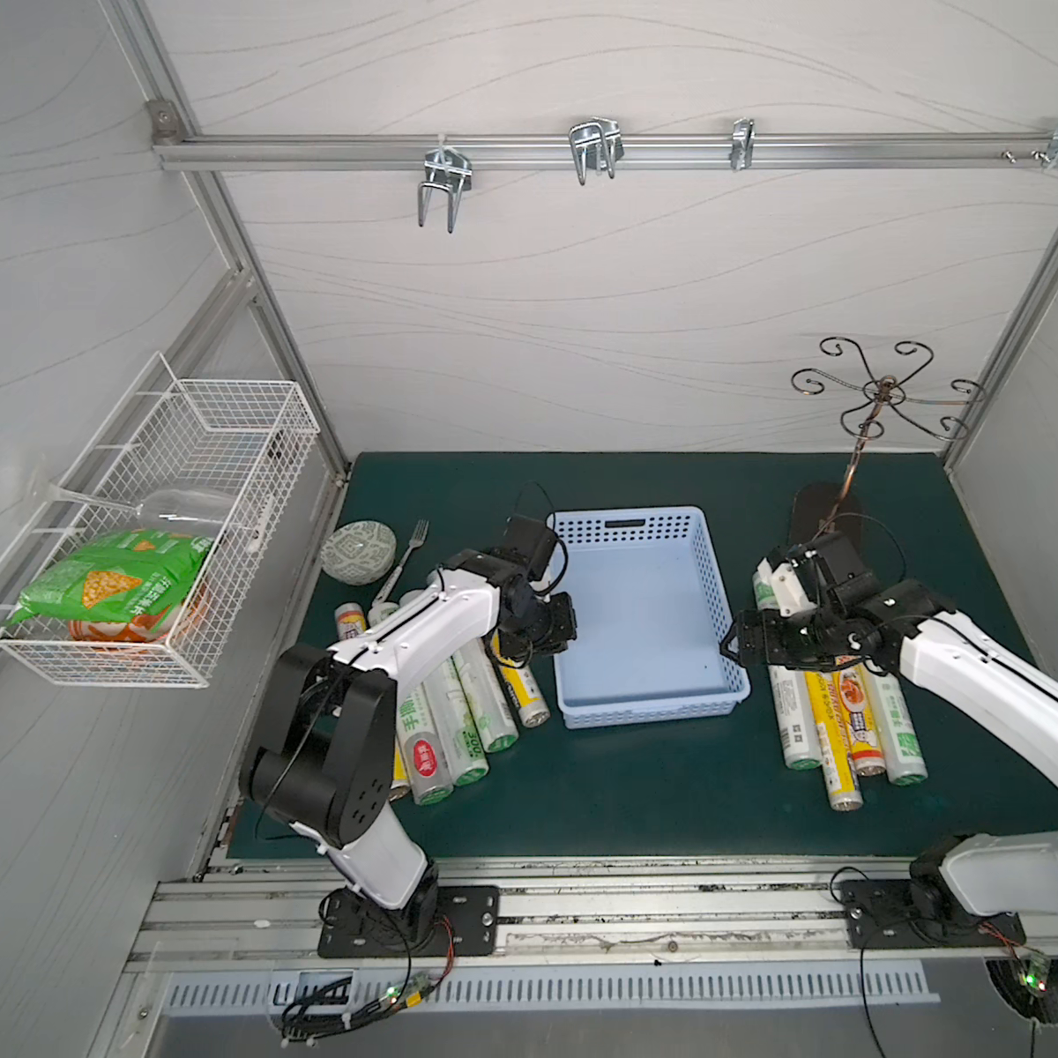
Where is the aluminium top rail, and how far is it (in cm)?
(610, 150), 75.5 cm
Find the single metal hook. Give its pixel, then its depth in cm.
(741, 155), 79.4 cm
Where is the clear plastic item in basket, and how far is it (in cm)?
(187, 510), 63.7 cm
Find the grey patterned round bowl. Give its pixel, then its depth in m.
(353, 553), 1.064 m
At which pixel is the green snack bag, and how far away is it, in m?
(123, 584), 0.551 m
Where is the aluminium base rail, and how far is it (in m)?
(552, 912), 0.759 m
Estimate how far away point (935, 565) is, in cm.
108.9
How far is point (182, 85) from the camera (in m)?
0.784
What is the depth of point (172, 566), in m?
0.583
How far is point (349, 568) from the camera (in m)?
1.056
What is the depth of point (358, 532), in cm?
106.4
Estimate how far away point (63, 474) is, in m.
0.609
